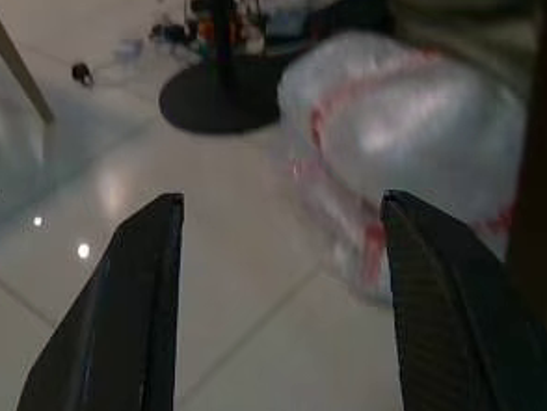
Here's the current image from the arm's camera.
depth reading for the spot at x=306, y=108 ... 120 cm.
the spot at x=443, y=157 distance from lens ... 104 cm.
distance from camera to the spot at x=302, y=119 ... 120 cm.
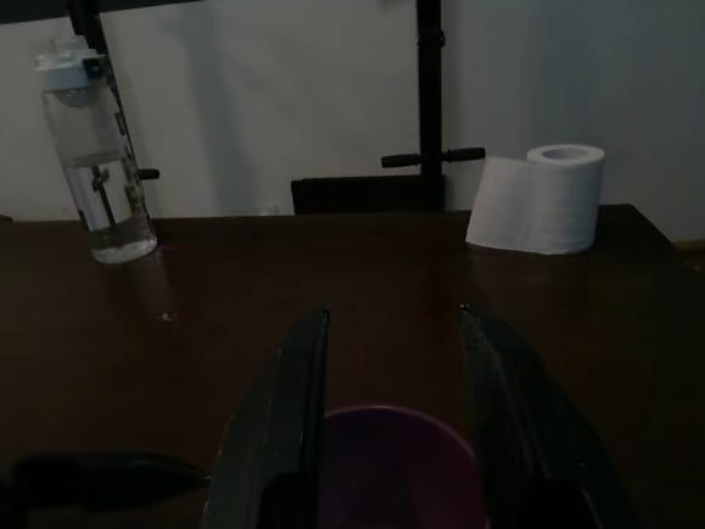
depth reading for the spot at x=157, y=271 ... 52 cm.
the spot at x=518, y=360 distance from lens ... 8 cm.
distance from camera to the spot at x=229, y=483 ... 7 cm.
